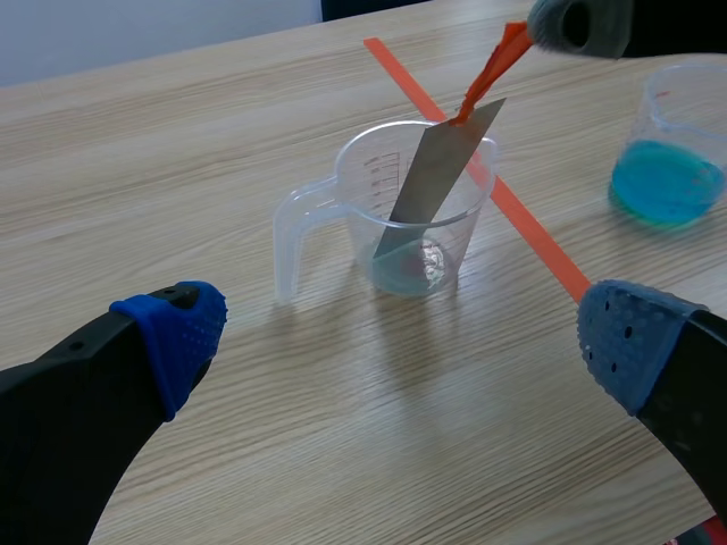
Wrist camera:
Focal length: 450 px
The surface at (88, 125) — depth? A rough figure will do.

The camera is separated from the surface at (88, 125) by 0.42 m.

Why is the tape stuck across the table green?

It isn't green; the tape is orange-red.

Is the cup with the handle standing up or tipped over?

The cup with the handle is standing upright.

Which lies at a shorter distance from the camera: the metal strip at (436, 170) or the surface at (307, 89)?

Of the metal strip at (436, 170) and the surface at (307, 89), the camera is closer to the metal strip at (436, 170).

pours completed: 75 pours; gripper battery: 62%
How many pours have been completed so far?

75 pours

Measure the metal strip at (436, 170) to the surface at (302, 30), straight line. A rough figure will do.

The vector from the metal strip at (436, 170) to the surface at (302, 30) has a length of 0.38 m.

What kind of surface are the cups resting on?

A light wood-grain tabletop

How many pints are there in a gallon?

8 pints

